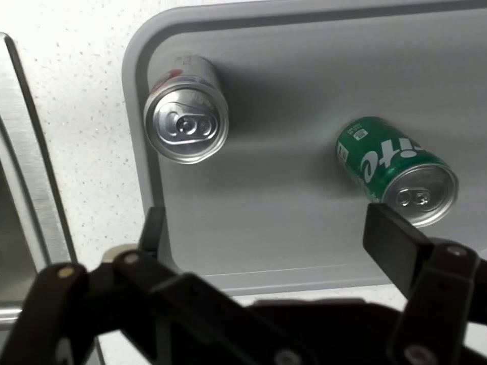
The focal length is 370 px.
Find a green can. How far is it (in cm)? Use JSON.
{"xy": [406, 178], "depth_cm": 26.2}
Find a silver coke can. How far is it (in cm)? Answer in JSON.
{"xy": [186, 109], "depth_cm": 23.3}
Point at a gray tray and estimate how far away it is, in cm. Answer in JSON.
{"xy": [324, 62], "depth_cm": 32.6}
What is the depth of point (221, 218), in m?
0.396
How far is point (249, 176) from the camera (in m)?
0.374
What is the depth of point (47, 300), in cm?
9.4
